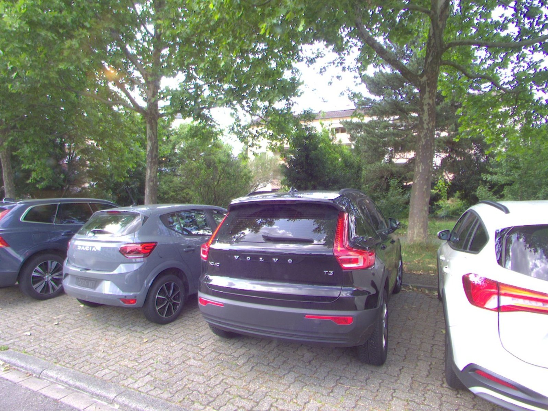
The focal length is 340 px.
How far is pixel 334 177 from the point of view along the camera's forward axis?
16.5 metres

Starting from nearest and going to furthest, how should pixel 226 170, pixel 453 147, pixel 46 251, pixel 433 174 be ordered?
pixel 46 251 < pixel 433 174 < pixel 226 170 < pixel 453 147

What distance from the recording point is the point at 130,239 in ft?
13.3

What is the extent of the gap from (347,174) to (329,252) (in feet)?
46.2

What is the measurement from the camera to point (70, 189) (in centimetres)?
2593

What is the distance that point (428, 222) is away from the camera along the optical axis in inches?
345

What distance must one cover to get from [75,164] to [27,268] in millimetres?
23041

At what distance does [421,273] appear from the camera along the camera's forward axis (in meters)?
6.76

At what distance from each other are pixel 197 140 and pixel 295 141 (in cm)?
769

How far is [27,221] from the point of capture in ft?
17.3

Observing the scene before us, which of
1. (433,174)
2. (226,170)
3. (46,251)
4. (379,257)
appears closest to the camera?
(379,257)

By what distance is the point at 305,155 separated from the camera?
48.2 feet

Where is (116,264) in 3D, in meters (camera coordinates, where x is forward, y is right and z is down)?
(3.98, -1.91, 0.68)

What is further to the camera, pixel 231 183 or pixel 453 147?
pixel 453 147

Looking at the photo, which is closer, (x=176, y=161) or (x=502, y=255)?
(x=502, y=255)

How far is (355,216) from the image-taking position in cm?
321

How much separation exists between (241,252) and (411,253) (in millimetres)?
6451

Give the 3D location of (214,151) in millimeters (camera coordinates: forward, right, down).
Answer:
(16868, -2973, -2616)

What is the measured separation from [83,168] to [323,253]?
28.5 meters

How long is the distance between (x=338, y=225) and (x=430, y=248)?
6538 mm

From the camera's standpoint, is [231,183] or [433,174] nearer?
[433,174]

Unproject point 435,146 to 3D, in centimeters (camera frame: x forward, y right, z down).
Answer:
(867, 405, -141)

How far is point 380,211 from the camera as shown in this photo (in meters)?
4.86
